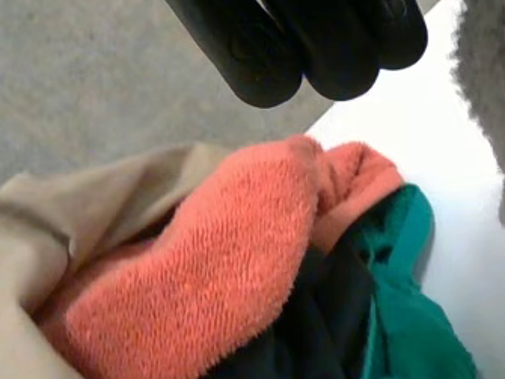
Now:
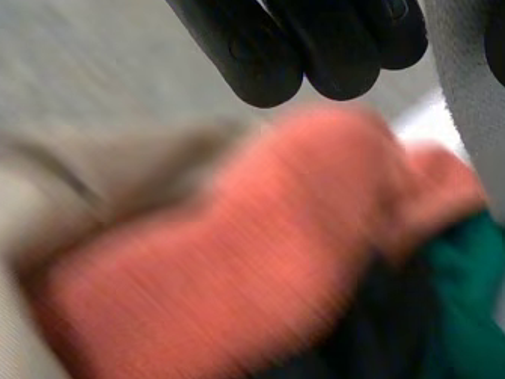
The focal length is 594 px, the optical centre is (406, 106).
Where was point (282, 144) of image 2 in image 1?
[225, 178]
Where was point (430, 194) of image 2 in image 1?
[356, 190]
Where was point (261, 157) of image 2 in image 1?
[210, 191]
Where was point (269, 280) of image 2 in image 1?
[230, 287]
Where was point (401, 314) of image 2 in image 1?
[341, 295]
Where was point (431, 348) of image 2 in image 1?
[368, 317]
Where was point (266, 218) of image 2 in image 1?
[221, 240]
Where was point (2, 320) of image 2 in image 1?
[30, 350]
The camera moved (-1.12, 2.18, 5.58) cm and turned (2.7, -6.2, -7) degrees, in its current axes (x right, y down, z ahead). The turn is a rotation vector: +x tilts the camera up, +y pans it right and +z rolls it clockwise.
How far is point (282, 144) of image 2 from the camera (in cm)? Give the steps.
In image 1: (225, 178)
Lens distortion: small
Without the rotation = (225, 178) rotated by (-2.7, 6.2, 7) degrees = (283, 186)
Disparity in y = 186 - 144 = 42 px
Pixels from centre = 186 - 106 = 80 px
Depth = (focal length * move down - pixels from centre * move ahead) / disparity = (594 * 2.18 - 80 * 5.58) / 42 = (1294.92 - 446.4) / 42 = 848.52 / 42 = 20.2 cm
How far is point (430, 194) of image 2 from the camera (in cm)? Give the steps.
In image 1: (356, 190)
Lens distortion: small
Without the rotation = (356, 190) rotated by (-2.7, 6.2, 7) degrees = (409, 215)
Disparity in x = 409 - 430 = -21 px
Pixels from centre = 409 - 406 = 3 px
Depth = (focal length * move right - pixels from centre * move ahead) / disparity = (594 * (-1.12) - 3 * 5.58) / (-21) = (-665.28 - 16.74) / (-21) = -682.02 / (-21) = 32.5 cm
